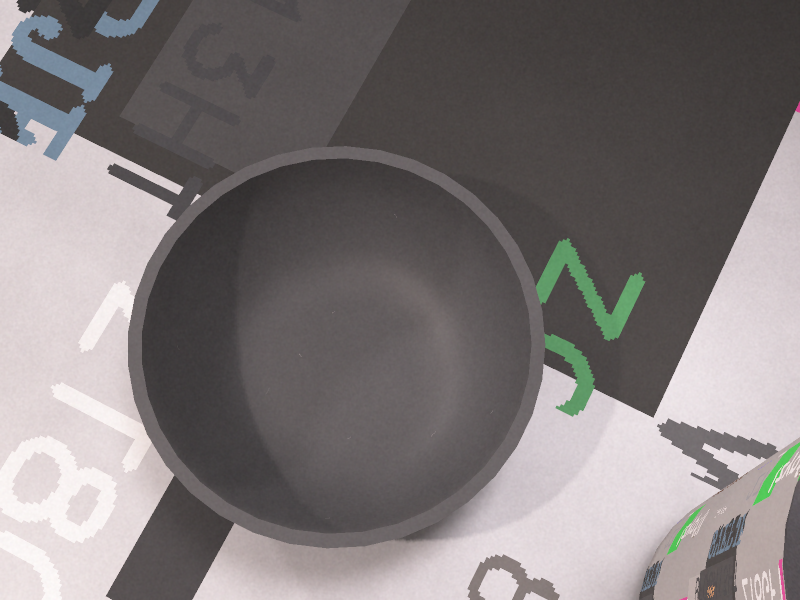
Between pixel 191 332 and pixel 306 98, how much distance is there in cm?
7.1

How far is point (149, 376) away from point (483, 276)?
79 mm

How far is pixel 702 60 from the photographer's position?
13.51 inches

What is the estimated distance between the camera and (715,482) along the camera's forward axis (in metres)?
0.31

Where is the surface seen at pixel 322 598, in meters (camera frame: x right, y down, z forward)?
(-0.018, 0.068, 0.301)

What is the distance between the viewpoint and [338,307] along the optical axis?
0.32 metres

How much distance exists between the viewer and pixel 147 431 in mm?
280

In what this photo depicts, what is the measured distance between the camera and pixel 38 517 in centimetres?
30.5

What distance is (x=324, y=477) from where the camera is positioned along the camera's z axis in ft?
1.00

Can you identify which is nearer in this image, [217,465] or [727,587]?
[727,587]

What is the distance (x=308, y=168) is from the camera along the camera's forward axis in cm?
30.2

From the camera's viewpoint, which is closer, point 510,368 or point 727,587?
point 727,587

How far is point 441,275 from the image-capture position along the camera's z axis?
0.31 metres

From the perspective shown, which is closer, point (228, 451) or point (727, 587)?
point (727, 587)

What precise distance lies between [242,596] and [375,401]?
0.176 ft

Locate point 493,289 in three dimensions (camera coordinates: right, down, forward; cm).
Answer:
(2.1, -0.2, 30.4)

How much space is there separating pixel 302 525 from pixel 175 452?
0.03m
